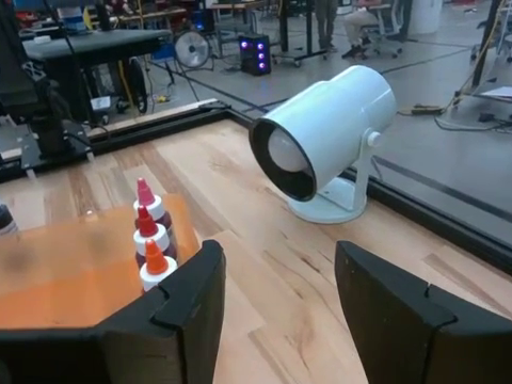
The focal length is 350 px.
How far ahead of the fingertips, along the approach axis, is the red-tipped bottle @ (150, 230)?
It's 0.159 m.
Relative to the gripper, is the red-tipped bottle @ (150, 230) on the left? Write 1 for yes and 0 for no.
1
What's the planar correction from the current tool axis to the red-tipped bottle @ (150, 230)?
It's 0.090 m to the left and 0.072 m down in the gripper's frame.
